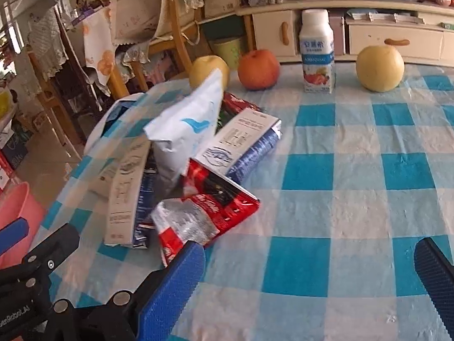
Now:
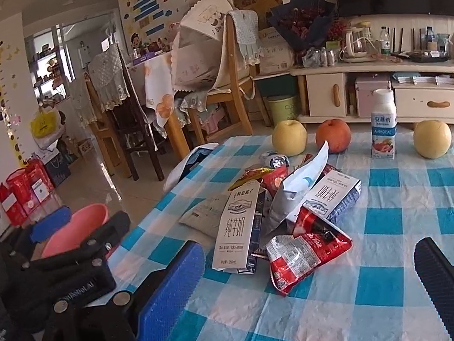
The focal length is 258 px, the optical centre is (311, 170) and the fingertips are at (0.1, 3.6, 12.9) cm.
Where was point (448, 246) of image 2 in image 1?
[396, 208]
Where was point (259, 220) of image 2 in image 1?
[152, 179]
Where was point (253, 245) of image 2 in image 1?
[143, 213]
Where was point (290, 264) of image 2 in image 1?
[182, 236]
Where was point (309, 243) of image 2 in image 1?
[202, 207]
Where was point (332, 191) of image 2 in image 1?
[242, 135]
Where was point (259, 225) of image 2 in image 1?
[152, 186]
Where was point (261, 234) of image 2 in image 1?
[156, 197]
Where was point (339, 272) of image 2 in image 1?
[244, 244]
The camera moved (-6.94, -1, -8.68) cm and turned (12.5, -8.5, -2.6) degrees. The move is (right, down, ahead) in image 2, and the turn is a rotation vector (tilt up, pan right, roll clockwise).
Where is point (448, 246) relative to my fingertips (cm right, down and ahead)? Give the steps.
Same point in image 1: (396, 208)
Lens distortion: too large to triangulate
Estimated depth ~ 30.3 cm
Right of the camera ~ 18.5 cm
Down from the camera ~ 10.3 cm
Offset = (right, down, depth) - fingertips = (18.5, 10.3, 30.3) - (0.1, 3.6, 12.9) = (18.4, 6.7, 17.4) cm
Is that point where the fingertips would close? no
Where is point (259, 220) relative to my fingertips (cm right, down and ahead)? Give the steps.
Same point in image 1: (152, 179)
Lens distortion: too large to triangulate
Estimated depth ~ 34.5 cm
Right of the camera ~ -7.1 cm
Down from the camera ~ 6.9 cm
Offset = (right, down, depth) - fingertips = (-7.1, 6.9, 34.5) - (0.1, 3.6, 12.9) = (-7.2, 3.3, 21.6) cm
Is that point where the fingertips would close? no
